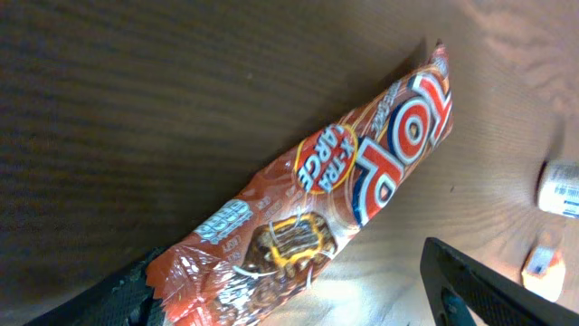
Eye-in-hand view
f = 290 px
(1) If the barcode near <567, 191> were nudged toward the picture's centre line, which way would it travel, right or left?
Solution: left
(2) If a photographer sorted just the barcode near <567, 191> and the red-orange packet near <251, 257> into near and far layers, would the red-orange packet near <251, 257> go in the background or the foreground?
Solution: the foreground
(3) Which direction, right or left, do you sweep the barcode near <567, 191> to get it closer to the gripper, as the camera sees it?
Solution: left
